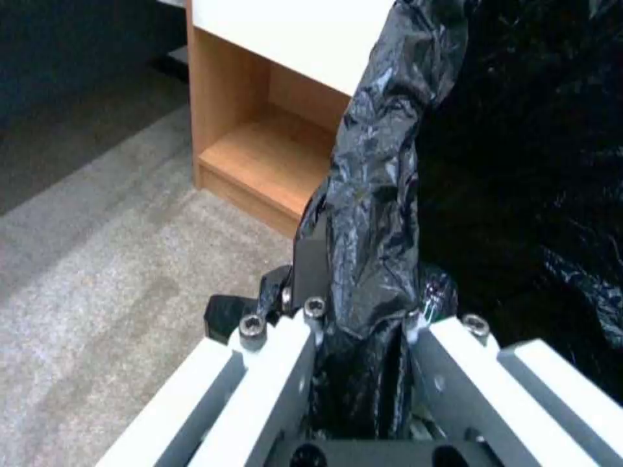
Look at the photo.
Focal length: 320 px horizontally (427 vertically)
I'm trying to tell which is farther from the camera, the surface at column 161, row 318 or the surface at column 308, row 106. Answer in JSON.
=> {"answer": "surface at column 308, row 106"}
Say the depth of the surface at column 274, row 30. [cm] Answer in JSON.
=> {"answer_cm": 50.0}
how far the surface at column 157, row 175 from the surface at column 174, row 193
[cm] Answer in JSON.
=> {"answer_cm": 6.6}
